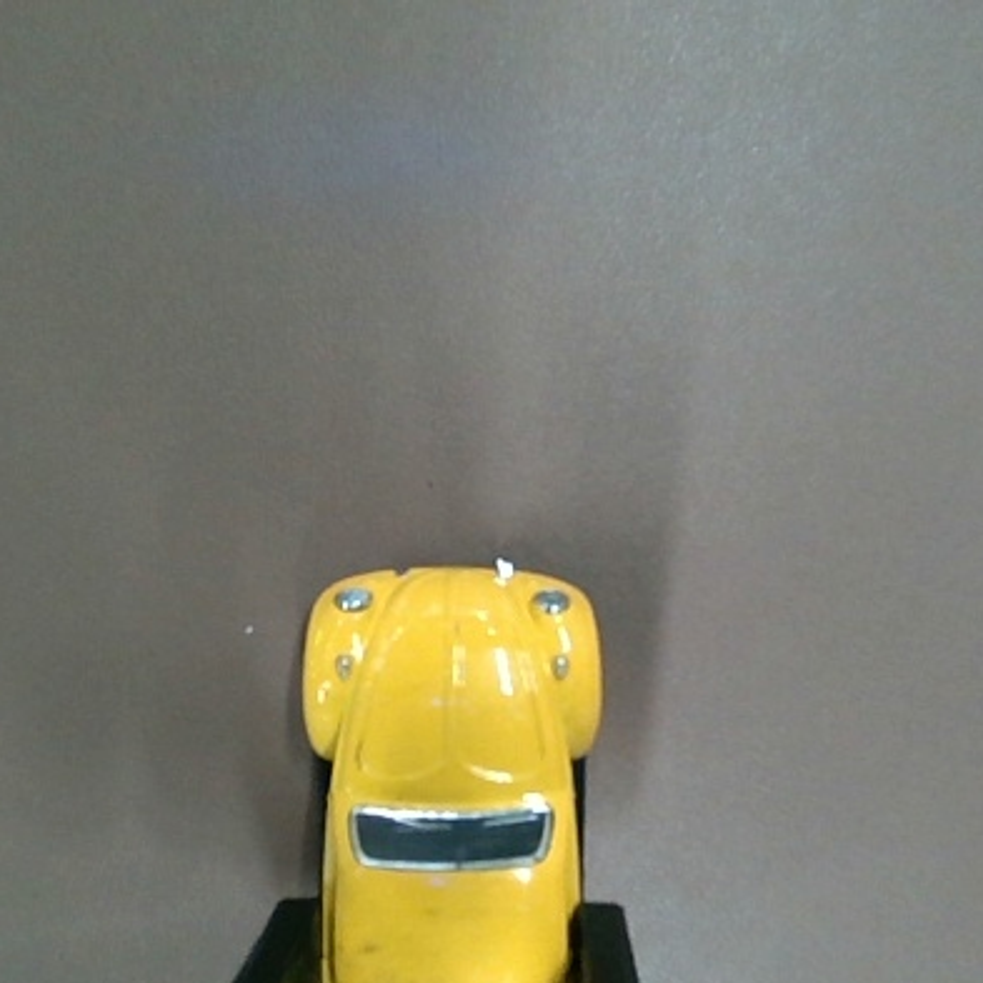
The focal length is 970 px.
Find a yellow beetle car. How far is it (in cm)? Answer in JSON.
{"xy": [448, 676], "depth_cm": 14.2}
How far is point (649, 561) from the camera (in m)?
0.169
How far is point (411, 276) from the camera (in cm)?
16.1
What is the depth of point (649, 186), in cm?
16.2
